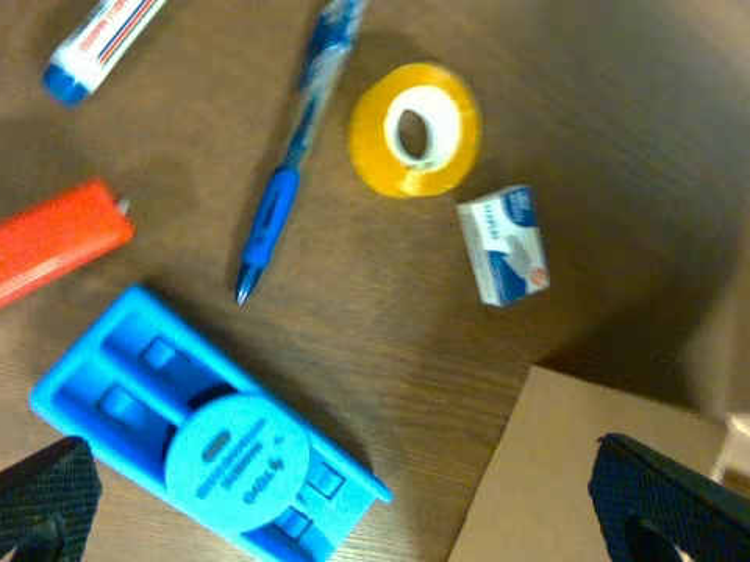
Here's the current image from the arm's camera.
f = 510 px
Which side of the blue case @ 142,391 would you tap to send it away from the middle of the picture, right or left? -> right
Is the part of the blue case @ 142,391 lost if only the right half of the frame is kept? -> yes
